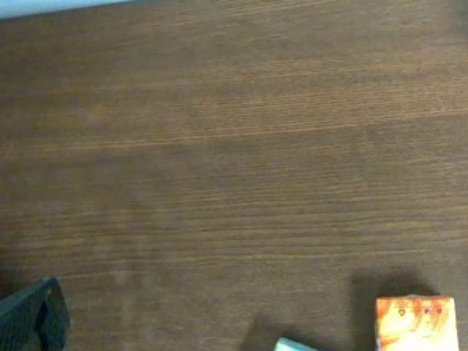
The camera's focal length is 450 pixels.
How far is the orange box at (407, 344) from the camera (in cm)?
30.2
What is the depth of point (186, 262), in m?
0.364
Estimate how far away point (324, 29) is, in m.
0.407
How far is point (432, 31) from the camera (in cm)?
39.5
